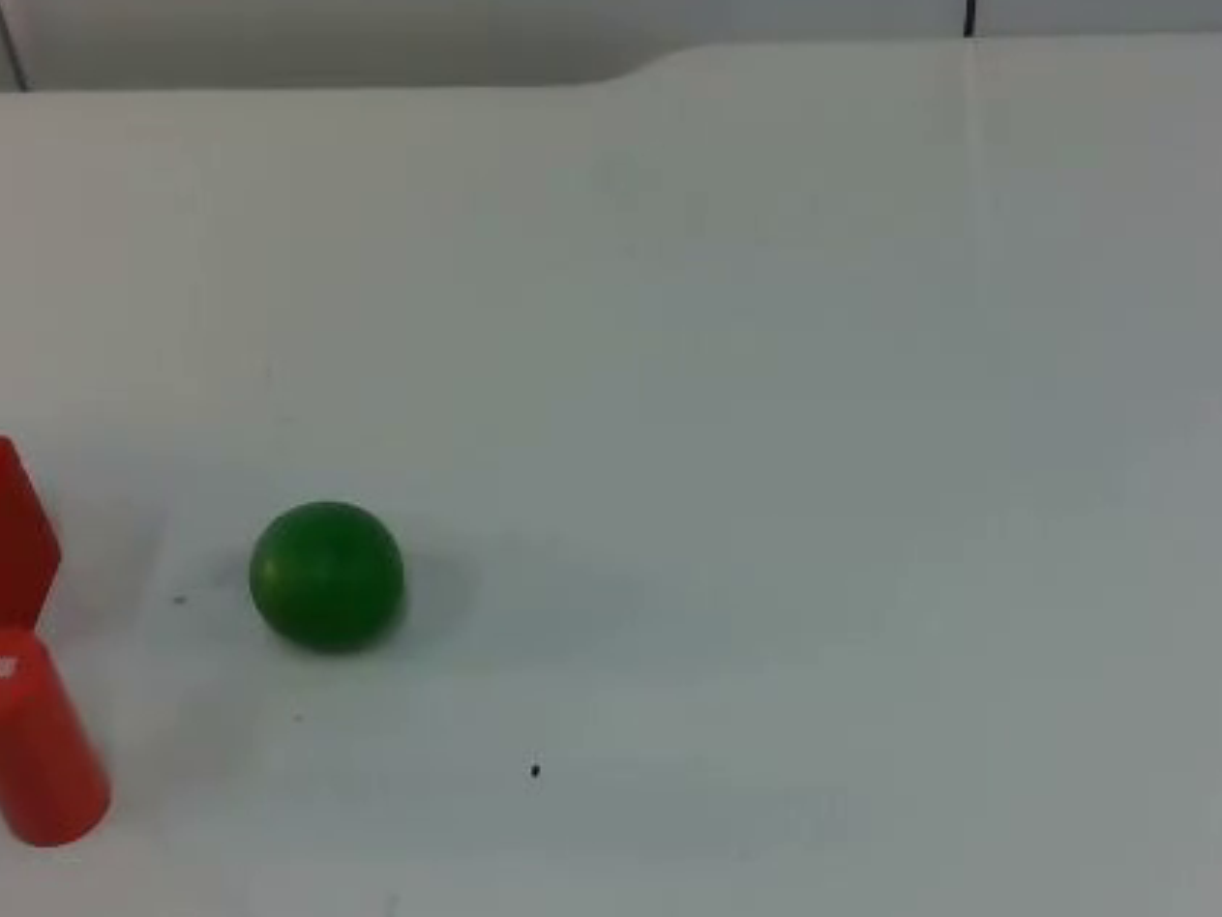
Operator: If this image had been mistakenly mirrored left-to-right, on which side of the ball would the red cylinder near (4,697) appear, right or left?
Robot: right
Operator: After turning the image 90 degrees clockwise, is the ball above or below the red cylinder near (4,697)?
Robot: below
